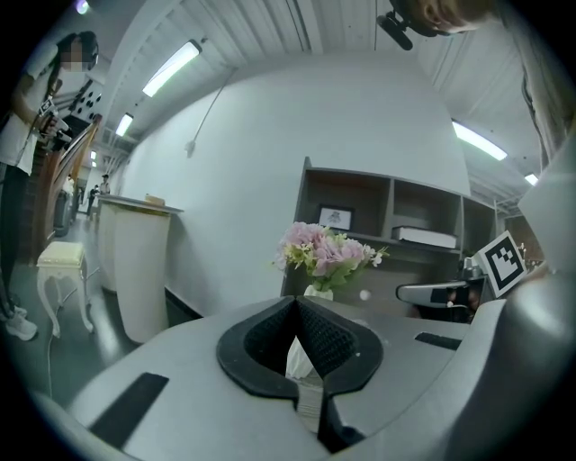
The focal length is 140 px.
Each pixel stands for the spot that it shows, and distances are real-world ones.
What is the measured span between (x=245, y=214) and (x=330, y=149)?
1.805 ft

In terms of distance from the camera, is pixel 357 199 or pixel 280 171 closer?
pixel 357 199

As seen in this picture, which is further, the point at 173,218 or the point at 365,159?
the point at 173,218

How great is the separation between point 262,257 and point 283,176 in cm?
41.9

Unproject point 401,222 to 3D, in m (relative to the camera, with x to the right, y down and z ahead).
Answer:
(0.459, -0.029, 0.464)

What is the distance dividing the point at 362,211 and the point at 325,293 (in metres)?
0.419

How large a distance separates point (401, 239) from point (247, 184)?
0.737 metres

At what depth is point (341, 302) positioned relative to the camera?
19.87 inches

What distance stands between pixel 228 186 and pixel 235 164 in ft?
0.486

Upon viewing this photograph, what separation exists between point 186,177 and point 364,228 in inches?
48.79

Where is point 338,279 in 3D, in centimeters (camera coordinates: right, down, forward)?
(7.8, 7.9, 20.2)

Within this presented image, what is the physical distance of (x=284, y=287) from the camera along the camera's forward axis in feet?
1.464

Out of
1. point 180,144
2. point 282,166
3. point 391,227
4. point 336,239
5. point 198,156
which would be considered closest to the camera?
point 336,239

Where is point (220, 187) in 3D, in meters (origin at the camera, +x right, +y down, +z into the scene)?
(-0.420, -0.258, 0.760)

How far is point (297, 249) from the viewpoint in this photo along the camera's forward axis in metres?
0.189

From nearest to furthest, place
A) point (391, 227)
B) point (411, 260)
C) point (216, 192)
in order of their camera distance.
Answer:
point (391, 227)
point (411, 260)
point (216, 192)

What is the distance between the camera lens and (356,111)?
578 mm

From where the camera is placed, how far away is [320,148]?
2.020 feet

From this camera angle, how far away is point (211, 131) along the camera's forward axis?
0.870m

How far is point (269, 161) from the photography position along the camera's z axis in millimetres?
684

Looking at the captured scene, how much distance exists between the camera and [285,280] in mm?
445

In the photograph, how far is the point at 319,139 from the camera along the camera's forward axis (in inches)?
24.49

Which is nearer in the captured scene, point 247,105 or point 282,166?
point 282,166
